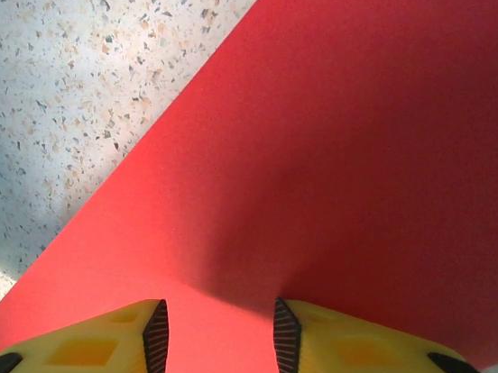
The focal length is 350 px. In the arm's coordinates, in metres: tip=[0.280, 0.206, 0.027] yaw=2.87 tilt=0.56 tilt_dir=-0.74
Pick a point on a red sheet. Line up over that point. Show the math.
Red sheet: at (321, 168)
Spot straight below the gripper: (240, 296)
Offset right in the picture: about 0.021 m
Offset up in the picture: about 0.039 m
Picture right, in the arm's axes = (cos(yaw), sin(yaw)) = (cos(2.87), sin(2.87)) = (-0.963, 0.268)
Picture up, in the arm's axes = (-sin(yaw), cos(yaw)) = (-0.268, -0.963)
Move = offset right * picture right + offset up * picture up = 0.021 * (-0.963, 0.268) + 0.039 * (-0.268, -0.963) = (-0.031, -0.032) m
Goal = tip + move = (0.280, 0.206) + (-0.031, -0.032) = (0.249, 0.174) m
Distance to move = sqrt((-0.031)^2 + (-0.032)^2) = 0.045 m
Lined up already (within 0.02 m)? 0.045 >= 0.02, so no
